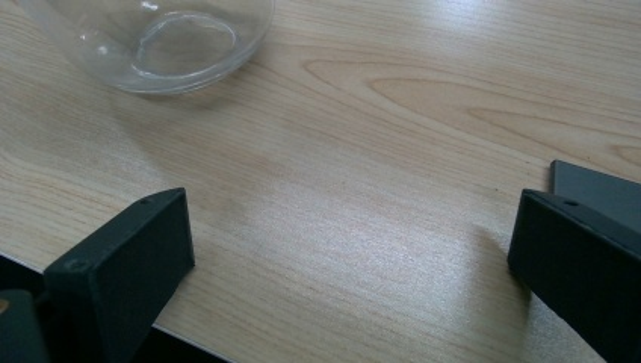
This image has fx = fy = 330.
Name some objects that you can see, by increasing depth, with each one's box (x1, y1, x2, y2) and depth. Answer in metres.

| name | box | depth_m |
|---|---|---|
| dark gray flat object | [550, 160, 641, 233] | 0.104 |
| clear plastic bowl | [20, 0, 274, 94] | 0.140 |

